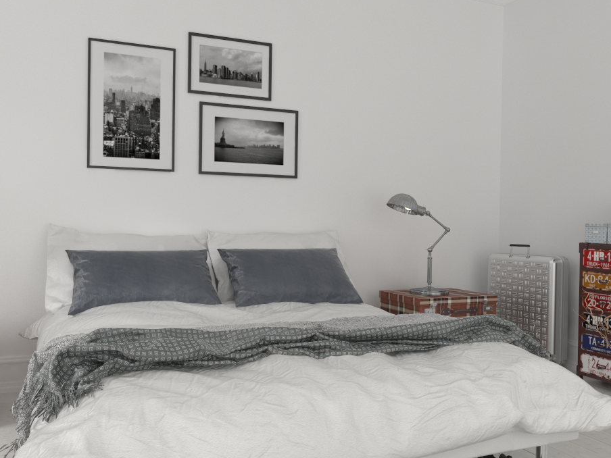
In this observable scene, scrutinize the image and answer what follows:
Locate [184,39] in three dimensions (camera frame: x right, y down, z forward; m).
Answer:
(-0.81, -1.26, 3.98)

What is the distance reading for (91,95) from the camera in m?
3.74

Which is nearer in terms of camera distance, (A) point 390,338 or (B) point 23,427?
(B) point 23,427

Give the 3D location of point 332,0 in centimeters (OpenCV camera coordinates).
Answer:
(20, -168, 442)

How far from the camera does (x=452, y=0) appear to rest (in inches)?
191

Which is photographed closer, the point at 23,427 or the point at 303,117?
the point at 23,427

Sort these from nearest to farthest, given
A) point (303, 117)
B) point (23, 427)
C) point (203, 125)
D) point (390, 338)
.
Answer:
point (23, 427) → point (390, 338) → point (203, 125) → point (303, 117)

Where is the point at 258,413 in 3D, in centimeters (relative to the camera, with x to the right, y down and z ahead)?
(-14, 55, 180)

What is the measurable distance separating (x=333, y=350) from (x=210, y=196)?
6.54ft

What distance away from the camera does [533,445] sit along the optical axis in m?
2.26

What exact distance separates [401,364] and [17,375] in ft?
8.22

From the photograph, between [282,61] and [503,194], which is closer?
[282,61]

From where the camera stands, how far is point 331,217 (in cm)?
444

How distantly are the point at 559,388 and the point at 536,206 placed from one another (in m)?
2.72

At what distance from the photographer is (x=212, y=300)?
337cm

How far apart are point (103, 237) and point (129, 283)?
49 centimetres

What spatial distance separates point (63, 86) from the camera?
3.68m

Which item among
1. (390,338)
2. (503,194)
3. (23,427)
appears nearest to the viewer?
(23,427)

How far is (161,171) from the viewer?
3.93m

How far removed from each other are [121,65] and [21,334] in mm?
1753

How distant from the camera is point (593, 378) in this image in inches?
163

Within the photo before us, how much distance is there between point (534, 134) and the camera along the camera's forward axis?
187 inches

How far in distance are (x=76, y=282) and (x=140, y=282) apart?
0.34 metres
